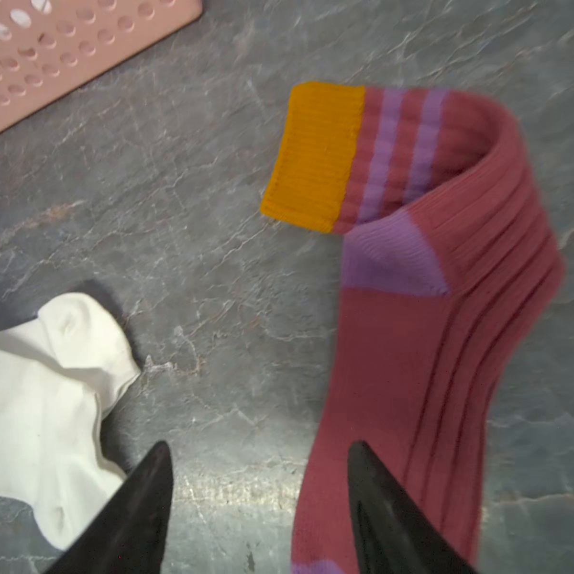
If you flipped this picture across its vertical axis, on which side of the white sock located at column 7, row 399 would the top striped sock located at column 403, row 168 be: right or left?
left
If the white sock located at column 7, row 399 were in the middle of the frame, which direction, right or left, would the camera turn to put the top striped sock located at column 403, row 168 there instead?
right
If your eyes travel down the frame, which of the top striped sock located at column 403, row 168 or the white sock located at column 7, row 399 is the final one they meet?
the white sock
